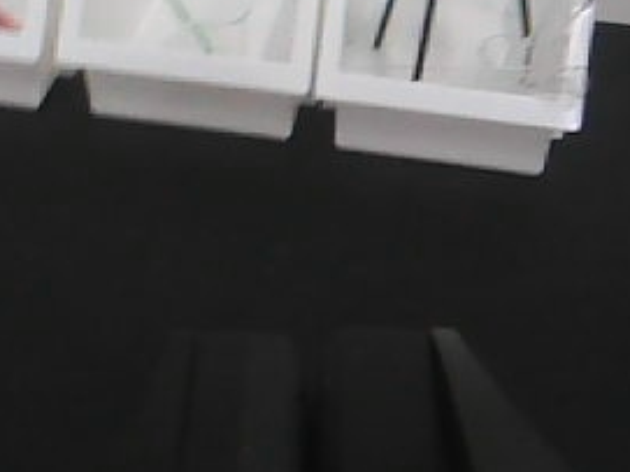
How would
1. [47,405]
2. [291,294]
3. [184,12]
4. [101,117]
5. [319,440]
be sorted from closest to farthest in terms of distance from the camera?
[319,440] < [47,405] < [291,294] < [101,117] < [184,12]

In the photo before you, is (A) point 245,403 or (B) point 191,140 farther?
(B) point 191,140

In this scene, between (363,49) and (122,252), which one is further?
(363,49)

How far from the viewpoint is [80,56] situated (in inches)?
26.01

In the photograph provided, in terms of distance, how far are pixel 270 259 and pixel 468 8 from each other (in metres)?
0.203

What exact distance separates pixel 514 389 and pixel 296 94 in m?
0.210

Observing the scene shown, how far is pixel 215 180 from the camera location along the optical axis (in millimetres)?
673

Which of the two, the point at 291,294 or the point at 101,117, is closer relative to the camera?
the point at 291,294

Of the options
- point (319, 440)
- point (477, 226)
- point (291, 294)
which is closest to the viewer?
point (319, 440)

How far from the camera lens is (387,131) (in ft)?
2.248

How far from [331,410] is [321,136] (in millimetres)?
614

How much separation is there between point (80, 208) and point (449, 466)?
22.22 inches

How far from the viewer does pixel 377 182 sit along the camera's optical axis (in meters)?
0.681

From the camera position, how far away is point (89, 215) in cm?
64.2

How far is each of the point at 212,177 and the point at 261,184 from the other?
1.15 inches

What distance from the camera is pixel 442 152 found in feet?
2.270

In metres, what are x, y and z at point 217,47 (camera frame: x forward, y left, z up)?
(0.753, 0.065, 0.125)

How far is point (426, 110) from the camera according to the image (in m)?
0.647

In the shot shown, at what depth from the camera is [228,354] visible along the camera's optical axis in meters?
0.112

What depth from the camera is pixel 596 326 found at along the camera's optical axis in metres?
0.602

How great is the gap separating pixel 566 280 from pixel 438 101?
12.1 centimetres

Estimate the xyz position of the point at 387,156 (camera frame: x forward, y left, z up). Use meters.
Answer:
(0.701, -0.044, 0.048)

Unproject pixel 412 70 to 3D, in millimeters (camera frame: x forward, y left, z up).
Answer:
(675, -58, 98)
